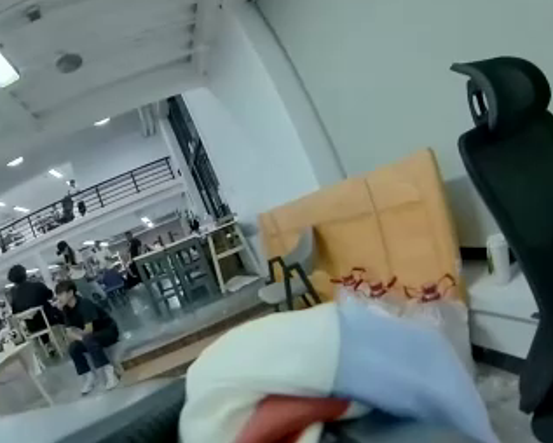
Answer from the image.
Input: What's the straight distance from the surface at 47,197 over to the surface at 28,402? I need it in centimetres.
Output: That's roughly 356.6 centimetres.
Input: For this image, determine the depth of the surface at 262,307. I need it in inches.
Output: About 94.9 inches from the camera.
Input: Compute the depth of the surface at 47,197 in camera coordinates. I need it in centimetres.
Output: 357.5 centimetres.
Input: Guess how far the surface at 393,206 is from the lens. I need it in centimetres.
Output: Maybe 126.1 centimetres.
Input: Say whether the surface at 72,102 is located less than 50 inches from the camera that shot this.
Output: No.
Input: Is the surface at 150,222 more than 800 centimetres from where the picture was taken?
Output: No.
